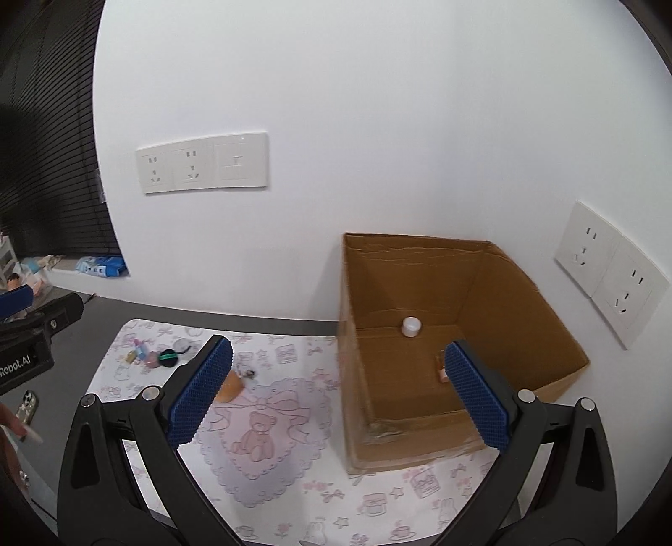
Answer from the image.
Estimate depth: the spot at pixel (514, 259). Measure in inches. 14.1 inches
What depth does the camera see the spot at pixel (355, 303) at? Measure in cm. 48.2 centimeters
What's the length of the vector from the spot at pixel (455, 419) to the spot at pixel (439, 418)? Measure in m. 0.018 meters
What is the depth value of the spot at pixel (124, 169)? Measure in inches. 13.5 inches
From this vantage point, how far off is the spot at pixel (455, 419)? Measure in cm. 16.8 centimeters
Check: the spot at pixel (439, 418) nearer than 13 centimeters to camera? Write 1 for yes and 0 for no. 0
